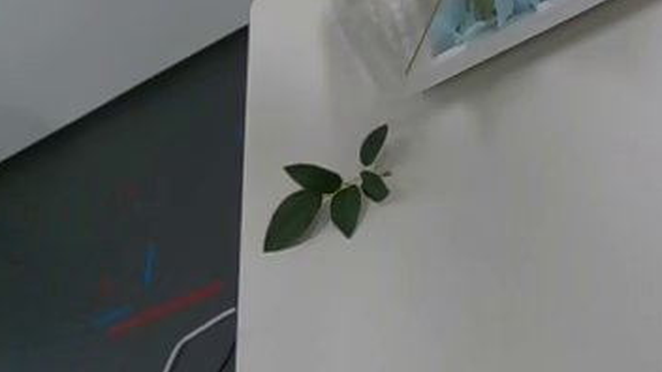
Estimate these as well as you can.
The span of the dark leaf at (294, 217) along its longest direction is 64 mm.
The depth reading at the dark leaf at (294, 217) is 697 mm.
